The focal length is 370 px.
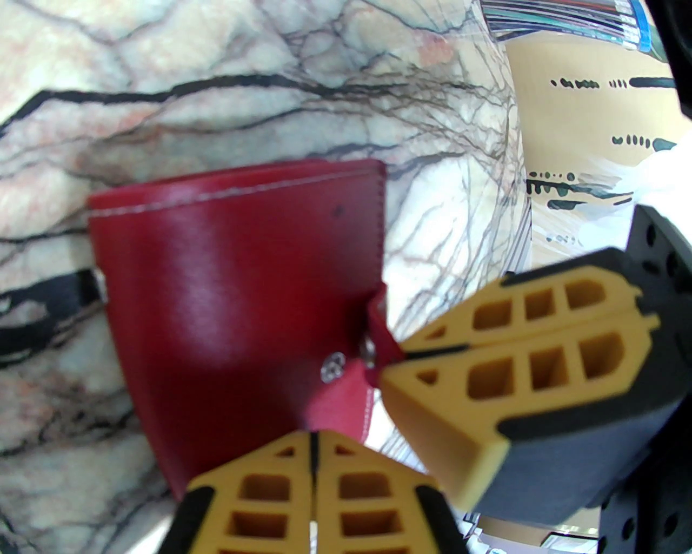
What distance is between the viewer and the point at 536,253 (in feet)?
1.724

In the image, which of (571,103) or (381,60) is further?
(571,103)

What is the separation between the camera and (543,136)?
0.422 m

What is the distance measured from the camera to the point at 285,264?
7.3cm

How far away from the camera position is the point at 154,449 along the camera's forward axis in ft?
0.217

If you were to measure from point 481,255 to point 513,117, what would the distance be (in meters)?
0.231

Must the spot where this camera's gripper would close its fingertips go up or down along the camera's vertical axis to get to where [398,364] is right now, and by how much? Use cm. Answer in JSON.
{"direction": "up", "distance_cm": 2.3}

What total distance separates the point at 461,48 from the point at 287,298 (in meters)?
0.244

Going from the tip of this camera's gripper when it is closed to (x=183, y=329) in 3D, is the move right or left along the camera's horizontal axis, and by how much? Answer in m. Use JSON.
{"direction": "left", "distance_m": 0.018}

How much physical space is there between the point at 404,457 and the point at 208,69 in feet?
0.741

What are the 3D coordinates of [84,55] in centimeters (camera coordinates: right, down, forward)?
(-4.8, -4.4, 5.3)

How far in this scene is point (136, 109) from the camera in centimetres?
6.5

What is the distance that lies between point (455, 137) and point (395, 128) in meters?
0.078

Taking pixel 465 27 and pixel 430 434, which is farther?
pixel 465 27

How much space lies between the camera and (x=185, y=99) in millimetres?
74

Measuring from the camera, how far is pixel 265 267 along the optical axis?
0.070m

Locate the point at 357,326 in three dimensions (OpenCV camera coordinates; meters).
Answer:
(0.012, 0.016, 0.097)

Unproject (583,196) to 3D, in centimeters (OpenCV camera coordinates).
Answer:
(41.8, -10.8, 42.8)

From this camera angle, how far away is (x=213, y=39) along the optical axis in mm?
76

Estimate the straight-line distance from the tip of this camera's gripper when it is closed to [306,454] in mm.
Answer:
19

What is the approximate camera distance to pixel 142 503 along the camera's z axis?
0.072 meters

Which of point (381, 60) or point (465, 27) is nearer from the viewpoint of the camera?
point (381, 60)

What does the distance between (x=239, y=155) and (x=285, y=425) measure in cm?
6.9

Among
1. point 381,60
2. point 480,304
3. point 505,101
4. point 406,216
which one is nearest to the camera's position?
point 480,304

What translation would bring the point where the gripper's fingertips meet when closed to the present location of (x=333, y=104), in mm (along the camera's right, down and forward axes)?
(12, -100, 21)

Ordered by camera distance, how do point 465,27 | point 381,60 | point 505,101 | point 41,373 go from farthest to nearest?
point 505,101, point 465,27, point 381,60, point 41,373

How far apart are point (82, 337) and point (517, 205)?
444 millimetres
